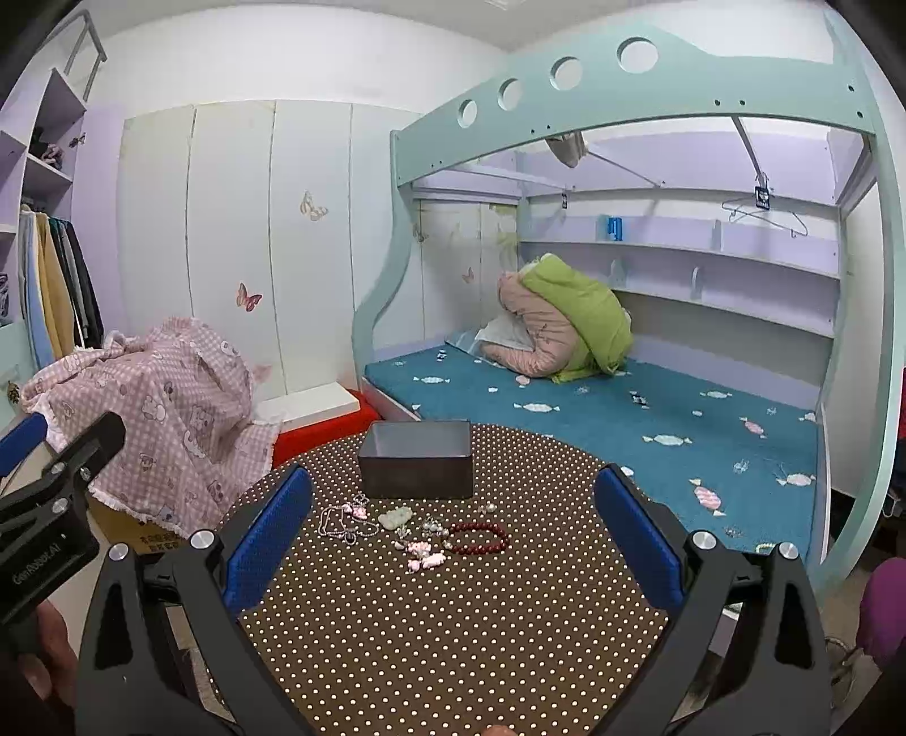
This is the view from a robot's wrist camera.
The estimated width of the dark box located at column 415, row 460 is 14.1 centimeters.
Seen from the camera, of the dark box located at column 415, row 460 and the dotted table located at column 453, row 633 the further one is the dark box.
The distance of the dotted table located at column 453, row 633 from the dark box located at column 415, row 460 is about 21.2 centimeters.
